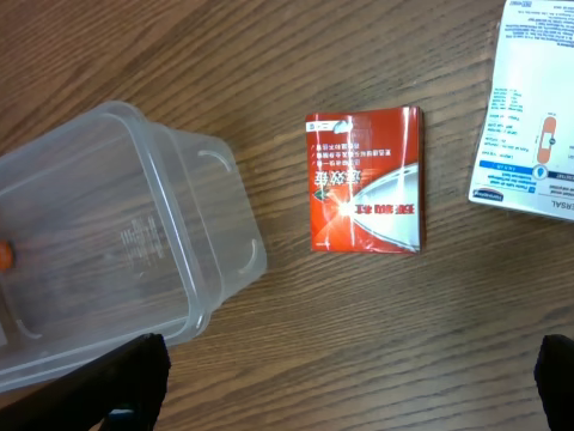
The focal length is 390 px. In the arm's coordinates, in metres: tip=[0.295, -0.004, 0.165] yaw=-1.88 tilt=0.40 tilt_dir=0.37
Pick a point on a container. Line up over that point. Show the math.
Container: pixel (115, 201)
Going straight down, the gripper lands at: (410, 243)
Offset right in the image ~ -0.255 m
Offset up in the image ~ 0.016 m
Image right, in the arm's axes = (cos(yaw), sin(yaw)) = (cos(-1.88), sin(-1.88)) = (-0.304, -0.953)
Image up, in the arm's axes = (-sin(yaw), cos(yaw)) = (0.953, -0.304)
Move = offset right * image right + offset up * image up = -0.255 * (-0.304, -0.953) + 0.016 * (0.953, -0.304) = (0.093, 0.238) m
New position = tip + move = (0.295, -0.004) + (0.093, 0.238) = (0.388, 0.234) m
Distance to move = sqrt(0.093**2 + 0.238**2) = 0.256 m
Lined up before moving (within 0.02 m)? 0.256 >= 0.02, so no
